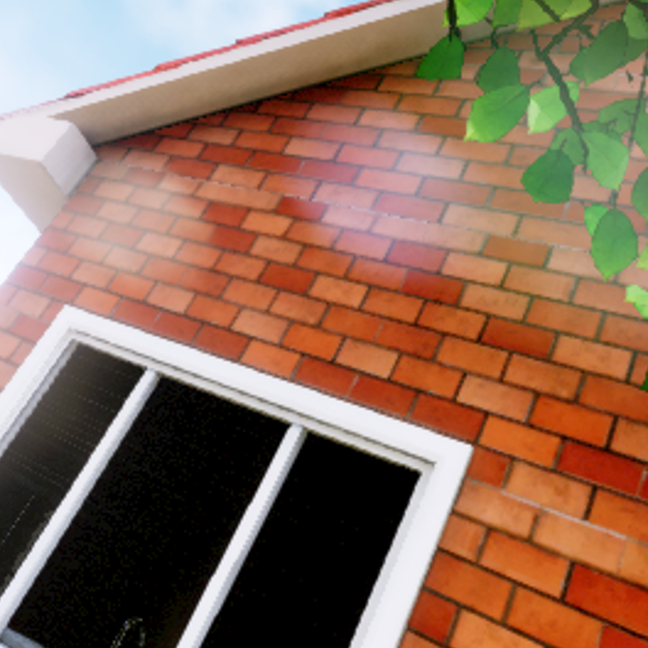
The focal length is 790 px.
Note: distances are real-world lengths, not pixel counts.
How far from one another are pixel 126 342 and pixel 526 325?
5.49 ft

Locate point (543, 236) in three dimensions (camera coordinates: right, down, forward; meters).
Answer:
(0.85, -0.37, 3.19)

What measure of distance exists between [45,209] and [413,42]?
7.57 ft

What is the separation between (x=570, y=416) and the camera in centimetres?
278

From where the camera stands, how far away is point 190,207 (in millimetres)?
3854

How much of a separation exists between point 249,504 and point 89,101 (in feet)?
7.80

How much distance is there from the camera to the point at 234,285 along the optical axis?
137 inches

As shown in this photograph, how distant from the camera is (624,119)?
2.12 m

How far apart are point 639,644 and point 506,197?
1.69 meters

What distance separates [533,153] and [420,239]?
25.0 inches

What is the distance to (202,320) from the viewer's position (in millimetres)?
3434

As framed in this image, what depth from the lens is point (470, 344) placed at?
3.03 metres

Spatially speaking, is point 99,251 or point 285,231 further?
point 99,251

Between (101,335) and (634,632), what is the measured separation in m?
2.29

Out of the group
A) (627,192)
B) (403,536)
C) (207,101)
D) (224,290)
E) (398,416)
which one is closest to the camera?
(403,536)

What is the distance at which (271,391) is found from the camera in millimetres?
3112

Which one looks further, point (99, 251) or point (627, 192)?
point (99, 251)

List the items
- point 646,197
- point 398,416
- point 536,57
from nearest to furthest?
point 646,197
point 398,416
point 536,57

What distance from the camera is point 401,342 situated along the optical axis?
311 cm

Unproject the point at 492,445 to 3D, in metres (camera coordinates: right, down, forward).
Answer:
(0.55, 0.38, 2.80)

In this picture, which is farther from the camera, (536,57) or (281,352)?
(536,57)

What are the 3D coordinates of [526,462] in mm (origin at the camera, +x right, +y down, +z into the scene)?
(642, 423, 2740)

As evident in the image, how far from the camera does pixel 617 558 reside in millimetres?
2524
